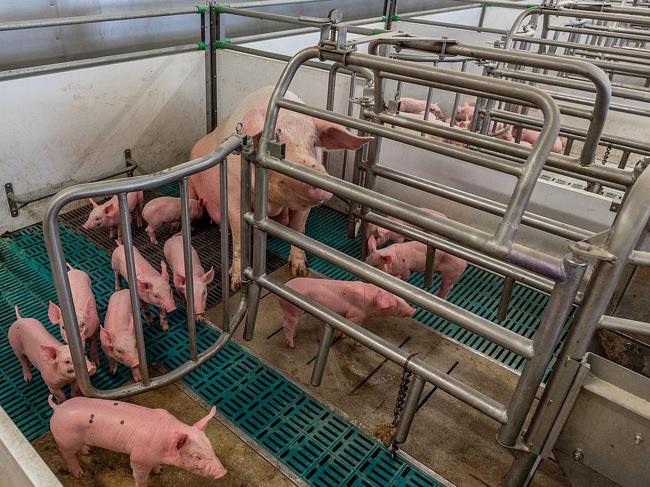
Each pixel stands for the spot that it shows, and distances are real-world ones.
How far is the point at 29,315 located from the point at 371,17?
22.3ft

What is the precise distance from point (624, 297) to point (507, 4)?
297 cm

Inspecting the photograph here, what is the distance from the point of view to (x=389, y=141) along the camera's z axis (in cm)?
350

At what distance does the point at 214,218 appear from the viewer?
11.3 feet

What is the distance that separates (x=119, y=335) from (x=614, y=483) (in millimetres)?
1949

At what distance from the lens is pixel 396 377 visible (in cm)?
250

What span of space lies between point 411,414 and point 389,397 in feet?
1.79

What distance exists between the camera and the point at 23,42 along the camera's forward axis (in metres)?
3.72

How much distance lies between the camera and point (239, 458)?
6.64 ft

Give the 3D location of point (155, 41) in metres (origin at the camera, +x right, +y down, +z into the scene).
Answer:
(-1.55, -1.86, 4.61)

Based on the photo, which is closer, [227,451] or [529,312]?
[227,451]

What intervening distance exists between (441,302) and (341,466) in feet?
2.79

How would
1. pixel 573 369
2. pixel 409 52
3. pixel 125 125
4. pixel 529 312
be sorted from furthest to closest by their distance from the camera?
pixel 409 52, pixel 125 125, pixel 529 312, pixel 573 369

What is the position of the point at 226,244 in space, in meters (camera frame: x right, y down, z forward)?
(-0.42, 0.00, 2.15)

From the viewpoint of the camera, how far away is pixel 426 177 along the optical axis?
349cm

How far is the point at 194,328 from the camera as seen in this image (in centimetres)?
210

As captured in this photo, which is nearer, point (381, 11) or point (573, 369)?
point (573, 369)

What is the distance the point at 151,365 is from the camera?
2.46 meters

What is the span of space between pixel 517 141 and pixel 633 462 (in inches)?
135

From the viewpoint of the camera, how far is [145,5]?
173 inches

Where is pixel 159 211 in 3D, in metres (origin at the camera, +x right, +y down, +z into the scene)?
(-1.07, -0.21, 3.26)

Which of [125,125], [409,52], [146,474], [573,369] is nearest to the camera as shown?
[573,369]

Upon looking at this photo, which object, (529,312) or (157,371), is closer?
(157,371)
